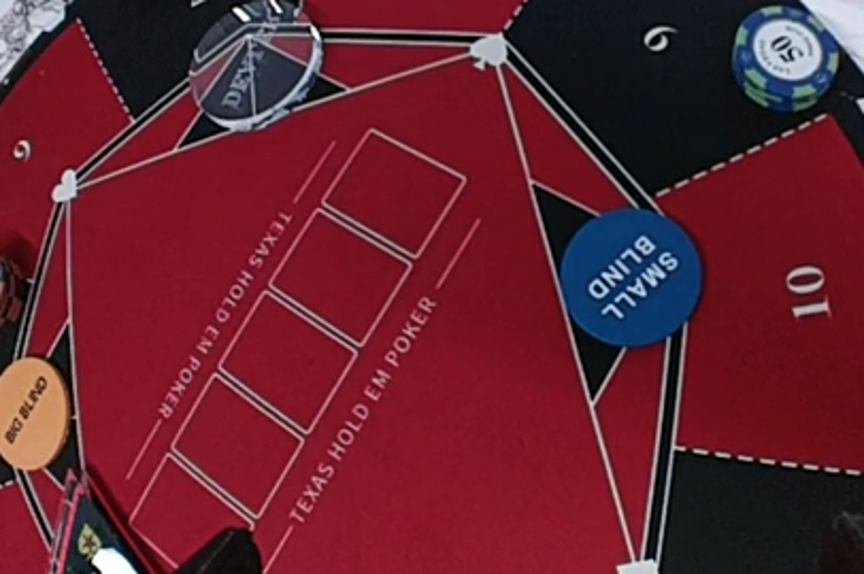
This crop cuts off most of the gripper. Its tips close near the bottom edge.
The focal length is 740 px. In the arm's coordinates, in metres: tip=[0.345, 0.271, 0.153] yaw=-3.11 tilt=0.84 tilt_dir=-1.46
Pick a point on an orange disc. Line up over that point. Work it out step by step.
Orange disc: pixel (30, 402)
Going straight down, the gripper lands at: (580, 520)
Offset right in the picture ≈ -0.228 m
Offset up in the picture ≈ 0.029 m
Picture right, in the arm's axes = (cos(yaw), sin(yaw)) = (cos(-3.11), sin(-3.11)) = (-1.000, -0.032)
Picture up, in the arm's axes = (-sin(yaw), cos(yaw)) = (0.032, -1.000)
Move = offset right × picture right + offset up × picture up = -0.228 × (-1.000, -0.032) + 0.029 × (0.032, -1.000) = (0.229, -0.022) m
Target = tip + move = (0.345, 0.271) + (0.229, -0.022) = (0.574, 0.249) m
Distance to move = √(0.229² + (-0.022)²) = 0.230 m
Lined up before moving (within 0.02 m)? 0.230 ≥ 0.02, so no
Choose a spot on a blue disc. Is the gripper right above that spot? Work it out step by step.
Blue disc: pixel (630, 271)
Going straight down, the gripper lands at: (580, 520)
Offset right in the picture ≈ 0.019 m
Offset up in the picture ≈ 0.082 m
Picture right, in the arm's axes = (cos(yaw), sin(yaw)) = (cos(-3.11), sin(-3.11)) = (-1.000, -0.032)
Picture up, in the arm's axes = (-sin(yaw), cos(yaw)) = (0.032, -1.000)
Move = offset right × picture right + offset up × picture up = 0.019 × (-1.000, -0.032) + 0.082 × (0.032, -1.000) = (-0.016, -0.083) m
Target = tip + move = (0.345, 0.271) + (-0.016, -0.083) = (0.329, 0.188) m
Distance to move = √((-0.016)² + (-0.083)²) = 0.085 m
Lined up (within 0.02 m)? 0.085 ≥ 0.02, so no
